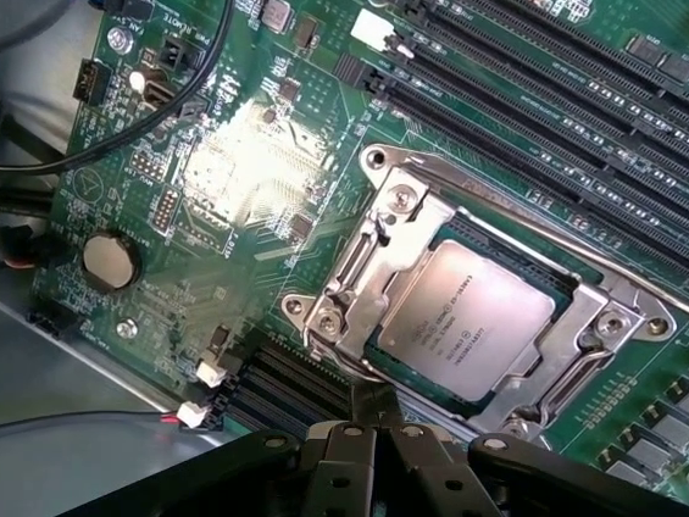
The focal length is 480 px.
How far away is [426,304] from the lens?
14.5cm

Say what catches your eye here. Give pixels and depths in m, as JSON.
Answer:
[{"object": "cpu", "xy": [468, 318], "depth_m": 0.143}]

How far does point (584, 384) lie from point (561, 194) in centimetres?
5.8

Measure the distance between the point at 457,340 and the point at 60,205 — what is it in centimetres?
14.8

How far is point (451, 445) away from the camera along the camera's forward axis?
0.366 feet

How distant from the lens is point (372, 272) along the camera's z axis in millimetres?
148

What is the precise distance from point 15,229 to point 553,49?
0.564 feet

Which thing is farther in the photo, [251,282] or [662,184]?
[251,282]

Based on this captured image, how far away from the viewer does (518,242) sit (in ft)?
0.446

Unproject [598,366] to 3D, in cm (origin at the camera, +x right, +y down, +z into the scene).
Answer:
(7.5, 3.2, 14.1)

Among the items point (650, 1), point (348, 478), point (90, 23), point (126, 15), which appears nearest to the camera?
point (348, 478)

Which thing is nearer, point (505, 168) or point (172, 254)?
point (505, 168)

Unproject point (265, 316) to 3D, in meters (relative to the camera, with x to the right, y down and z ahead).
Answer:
(-0.028, 0.020, 0.168)

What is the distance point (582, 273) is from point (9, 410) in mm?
184

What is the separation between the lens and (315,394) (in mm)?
168

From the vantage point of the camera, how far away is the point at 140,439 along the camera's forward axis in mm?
166

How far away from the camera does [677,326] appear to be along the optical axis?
13.8 cm

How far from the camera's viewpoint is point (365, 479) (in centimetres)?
8.8
